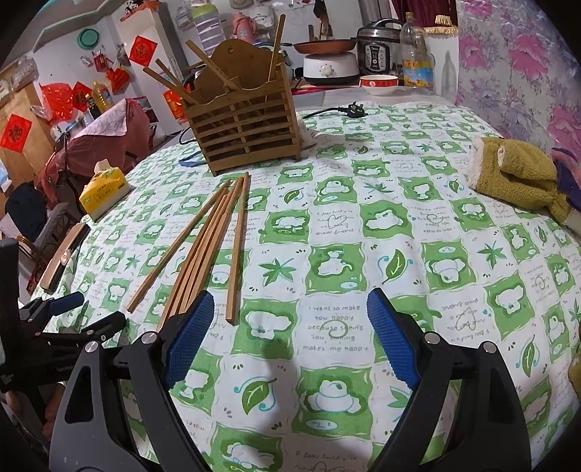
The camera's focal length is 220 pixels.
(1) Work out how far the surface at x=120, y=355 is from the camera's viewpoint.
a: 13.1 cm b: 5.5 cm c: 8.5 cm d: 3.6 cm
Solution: b
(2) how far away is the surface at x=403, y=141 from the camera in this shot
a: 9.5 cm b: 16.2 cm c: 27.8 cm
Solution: c
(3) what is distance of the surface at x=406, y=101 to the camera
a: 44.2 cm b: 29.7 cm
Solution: a
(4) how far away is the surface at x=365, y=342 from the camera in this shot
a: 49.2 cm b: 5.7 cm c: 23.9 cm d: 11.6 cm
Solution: d
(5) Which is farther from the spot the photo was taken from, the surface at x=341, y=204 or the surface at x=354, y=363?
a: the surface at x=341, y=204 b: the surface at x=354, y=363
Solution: a
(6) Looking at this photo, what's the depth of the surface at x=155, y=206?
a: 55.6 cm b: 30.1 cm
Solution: b
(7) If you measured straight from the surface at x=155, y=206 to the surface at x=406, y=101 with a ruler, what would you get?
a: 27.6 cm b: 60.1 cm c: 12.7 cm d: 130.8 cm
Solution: b
